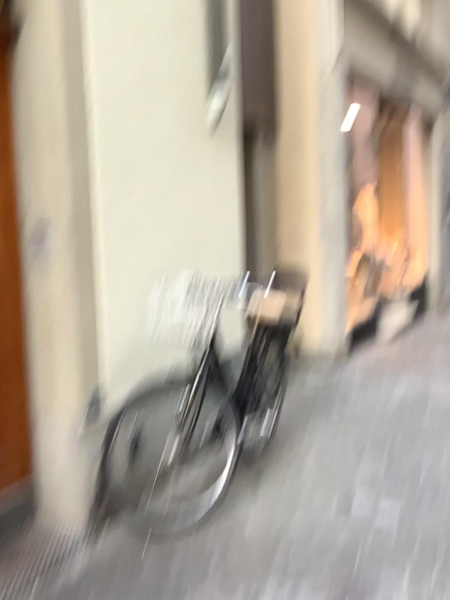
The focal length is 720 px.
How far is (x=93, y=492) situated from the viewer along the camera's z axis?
128 inches

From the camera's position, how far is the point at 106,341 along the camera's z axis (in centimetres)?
334

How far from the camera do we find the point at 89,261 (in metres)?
3.14

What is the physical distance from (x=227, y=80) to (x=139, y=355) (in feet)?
6.36

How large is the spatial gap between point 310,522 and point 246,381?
1.16m

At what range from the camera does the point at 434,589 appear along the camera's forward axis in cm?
285

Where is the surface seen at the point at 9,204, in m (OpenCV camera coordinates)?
(-0.94, -0.42, 3.12)

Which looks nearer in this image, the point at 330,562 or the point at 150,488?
the point at 330,562

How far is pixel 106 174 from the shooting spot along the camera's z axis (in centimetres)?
332

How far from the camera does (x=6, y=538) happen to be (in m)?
3.11

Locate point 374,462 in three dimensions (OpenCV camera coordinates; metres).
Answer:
(0.85, 0.93, 4.14)

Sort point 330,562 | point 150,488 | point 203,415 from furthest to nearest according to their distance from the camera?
point 203,415, point 150,488, point 330,562

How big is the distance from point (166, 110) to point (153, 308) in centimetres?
109

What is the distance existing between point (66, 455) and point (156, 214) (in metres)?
1.31

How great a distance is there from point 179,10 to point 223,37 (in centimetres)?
54

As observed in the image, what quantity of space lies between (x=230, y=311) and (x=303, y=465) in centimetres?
106

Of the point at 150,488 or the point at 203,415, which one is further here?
the point at 203,415

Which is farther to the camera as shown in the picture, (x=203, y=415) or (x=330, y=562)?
(x=203, y=415)

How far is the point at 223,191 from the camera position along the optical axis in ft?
15.0

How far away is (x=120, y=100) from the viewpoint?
3393 mm

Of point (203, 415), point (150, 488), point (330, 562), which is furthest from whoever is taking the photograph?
point (203, 415)

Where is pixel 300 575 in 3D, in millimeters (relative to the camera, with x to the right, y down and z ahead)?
(307, 1121, 2956)

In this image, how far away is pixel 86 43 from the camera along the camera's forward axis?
121 inches
